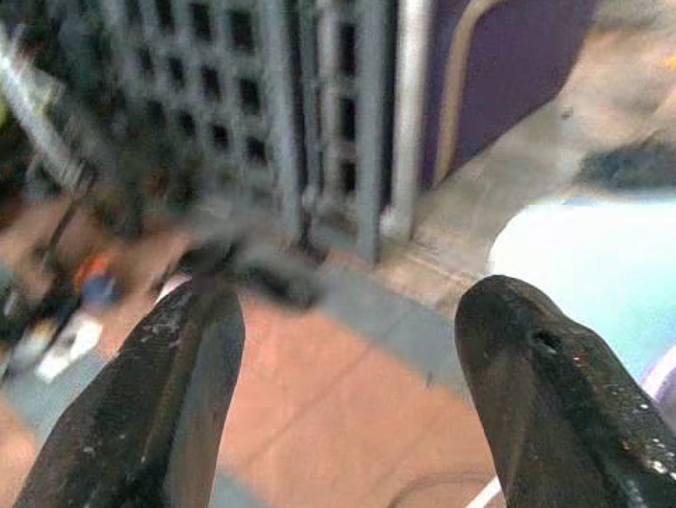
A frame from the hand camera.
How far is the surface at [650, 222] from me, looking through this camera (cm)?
37.7 cm
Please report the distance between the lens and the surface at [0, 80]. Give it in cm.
134.2 cm
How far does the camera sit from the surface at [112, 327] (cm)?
116.4 cm
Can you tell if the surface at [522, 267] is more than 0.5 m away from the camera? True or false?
False
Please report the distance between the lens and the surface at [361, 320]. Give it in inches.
45.6 in
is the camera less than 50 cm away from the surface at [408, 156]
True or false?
False
